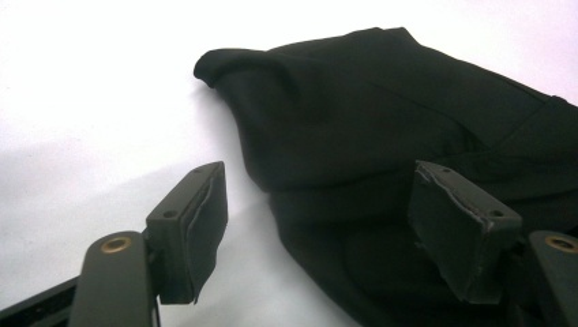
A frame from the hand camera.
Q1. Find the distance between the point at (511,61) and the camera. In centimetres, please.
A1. About 22.4 cm.

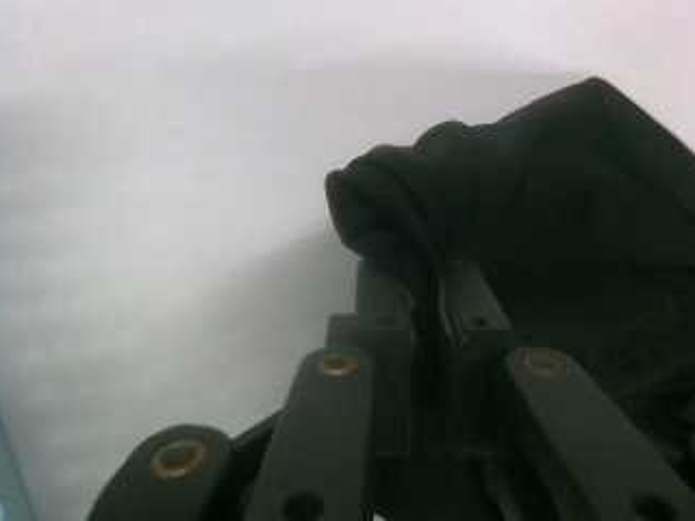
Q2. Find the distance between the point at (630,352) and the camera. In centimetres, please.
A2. About 16.6 cm.

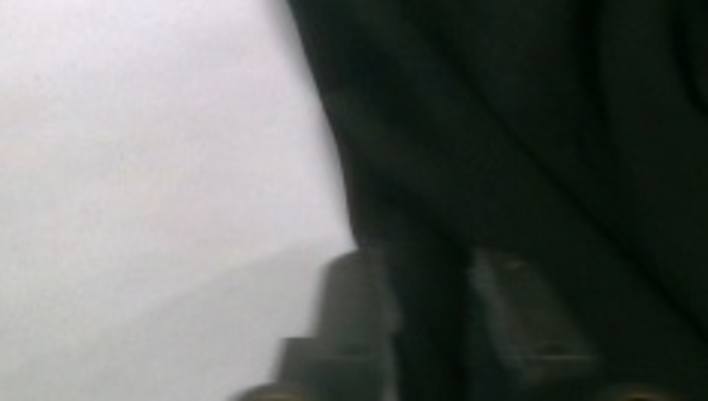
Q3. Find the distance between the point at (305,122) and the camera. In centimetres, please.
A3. About 13.4 cm.

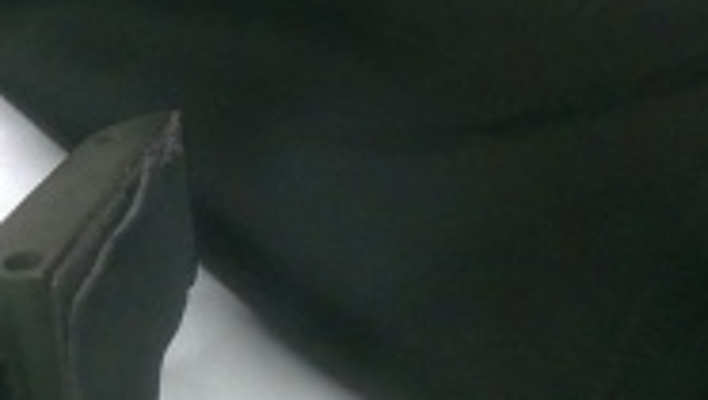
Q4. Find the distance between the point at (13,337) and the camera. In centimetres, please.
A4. About 6.6 cm.

